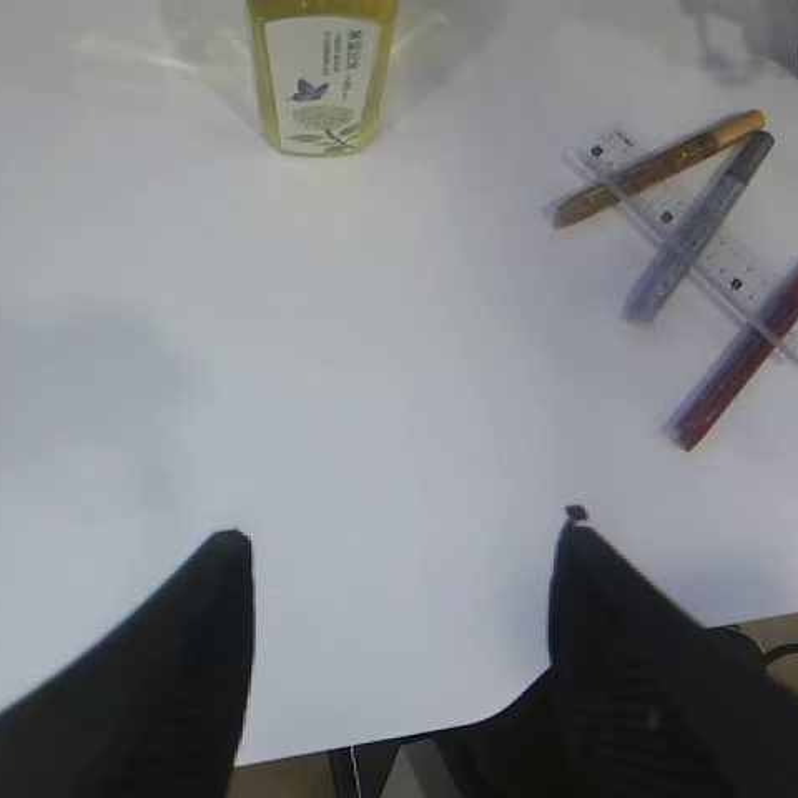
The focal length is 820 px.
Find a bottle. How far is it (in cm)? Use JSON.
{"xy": [323, 50], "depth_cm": 32.4}
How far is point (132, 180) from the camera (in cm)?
41.8
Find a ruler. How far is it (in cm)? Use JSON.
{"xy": [729, 270], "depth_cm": 44.3}
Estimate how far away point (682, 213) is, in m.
0.44
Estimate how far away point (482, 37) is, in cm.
45.0
